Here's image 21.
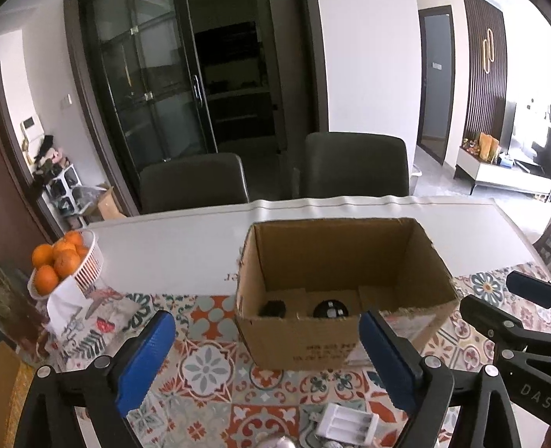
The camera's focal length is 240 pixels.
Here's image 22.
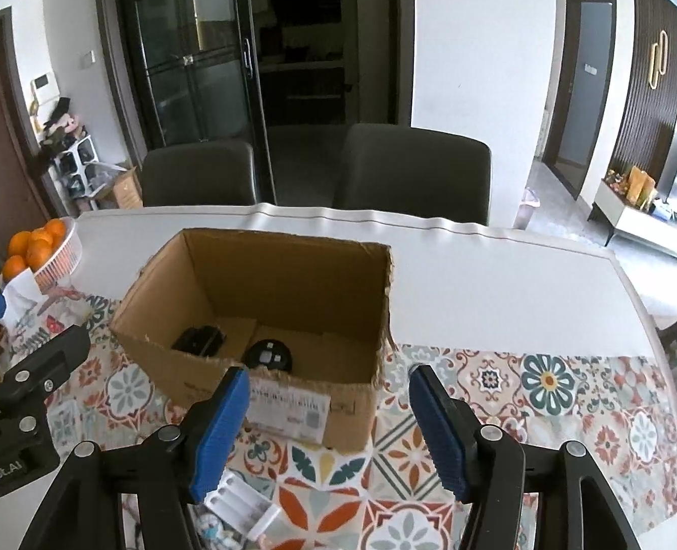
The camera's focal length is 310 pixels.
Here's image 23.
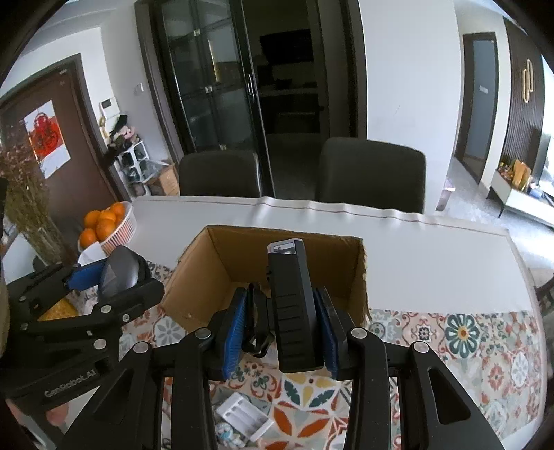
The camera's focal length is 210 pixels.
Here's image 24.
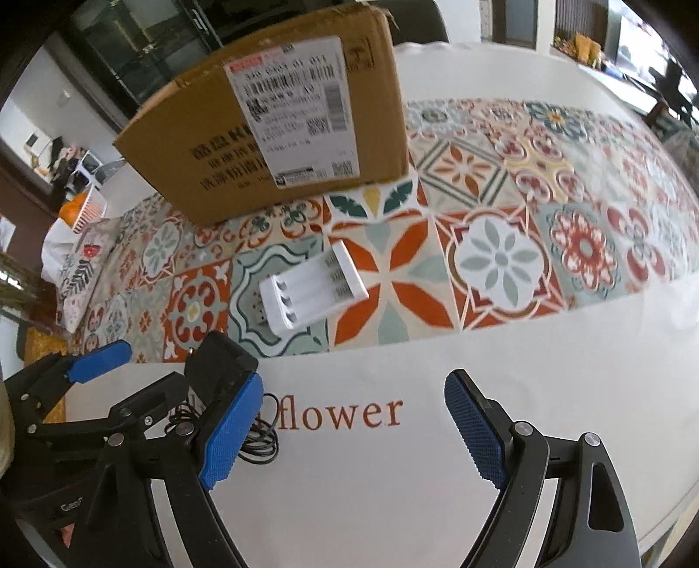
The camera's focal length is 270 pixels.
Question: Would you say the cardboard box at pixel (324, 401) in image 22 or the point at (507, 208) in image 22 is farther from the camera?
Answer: point at (507, 208) in image 22

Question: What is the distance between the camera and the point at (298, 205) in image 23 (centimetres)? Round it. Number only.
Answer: 58

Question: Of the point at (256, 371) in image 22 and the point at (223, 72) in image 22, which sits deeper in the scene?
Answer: point at (223, 72) in image 22

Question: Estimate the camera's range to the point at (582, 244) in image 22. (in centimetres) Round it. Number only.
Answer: 53

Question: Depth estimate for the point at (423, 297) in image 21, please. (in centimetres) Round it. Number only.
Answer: 26

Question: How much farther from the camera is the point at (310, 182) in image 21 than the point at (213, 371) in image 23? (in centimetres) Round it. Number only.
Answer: 72

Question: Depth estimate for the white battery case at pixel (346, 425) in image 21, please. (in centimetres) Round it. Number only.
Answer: 21

